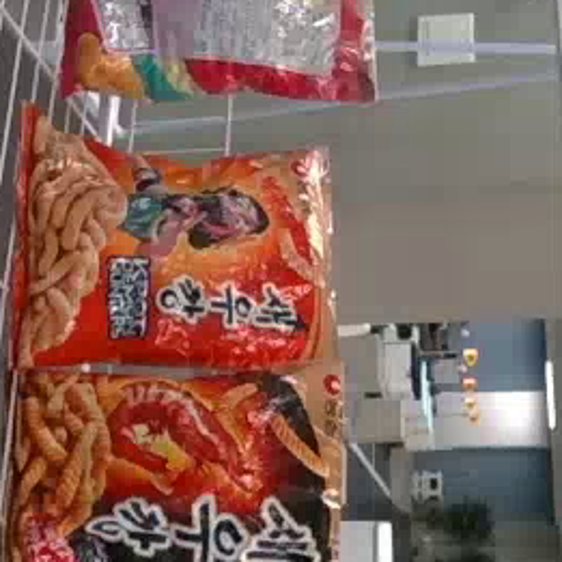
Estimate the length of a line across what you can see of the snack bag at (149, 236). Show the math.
Physical size: about 19.9 cm
Opposite edges: (20, 236), (330, 236)
Size in pixels = 330 - 20 = 310 px
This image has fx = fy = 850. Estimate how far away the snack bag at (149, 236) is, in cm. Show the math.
Distance = focal length * physical size / size in pixels = 850 * 19.9 / 310 = 54.6 cm
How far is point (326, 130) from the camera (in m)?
1.79
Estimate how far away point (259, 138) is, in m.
1.81
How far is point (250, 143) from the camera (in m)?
1.82
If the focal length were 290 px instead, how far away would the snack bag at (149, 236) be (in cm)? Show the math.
Distance = focal length * physical size / size in pixels = 290 * 19.9 / 310 = 18.6 cm
